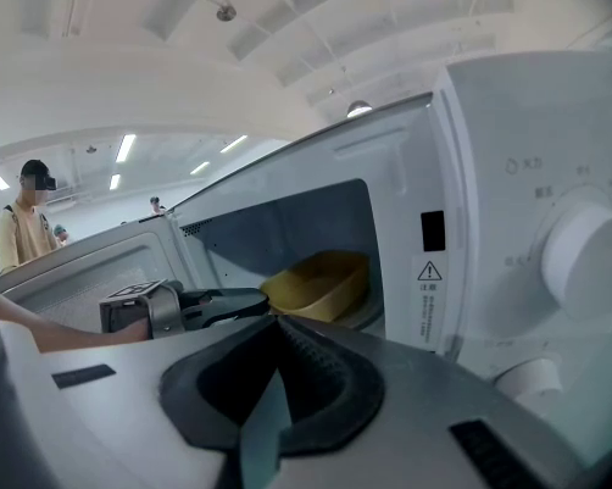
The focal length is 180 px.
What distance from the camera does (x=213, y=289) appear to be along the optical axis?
0.195 meters

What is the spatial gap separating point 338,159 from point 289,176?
0.116 ft

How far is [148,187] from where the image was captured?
12.867 feet

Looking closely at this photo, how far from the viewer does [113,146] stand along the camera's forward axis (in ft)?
7.171

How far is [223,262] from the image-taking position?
1.124 feet

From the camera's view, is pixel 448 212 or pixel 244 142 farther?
pixel 244 142

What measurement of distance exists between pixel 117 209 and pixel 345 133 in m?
5.945

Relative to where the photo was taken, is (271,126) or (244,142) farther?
(244,142)

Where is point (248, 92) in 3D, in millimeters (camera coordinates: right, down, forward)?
(-974, -2775, 2588)

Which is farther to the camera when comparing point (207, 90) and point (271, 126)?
point (271, 126)

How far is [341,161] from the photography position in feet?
0.323

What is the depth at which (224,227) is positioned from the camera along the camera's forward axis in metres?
0.340

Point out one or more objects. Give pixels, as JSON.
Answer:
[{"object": "yellow food container", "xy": [318, 282]}, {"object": "person", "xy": [29, 224]}]

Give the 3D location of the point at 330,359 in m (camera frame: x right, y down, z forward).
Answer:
(0.011, 0.048, 0.072)

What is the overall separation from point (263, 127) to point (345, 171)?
3.687m

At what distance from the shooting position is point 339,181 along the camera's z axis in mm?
104

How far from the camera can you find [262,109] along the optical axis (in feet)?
9.601

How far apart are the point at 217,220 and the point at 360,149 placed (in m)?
0.303
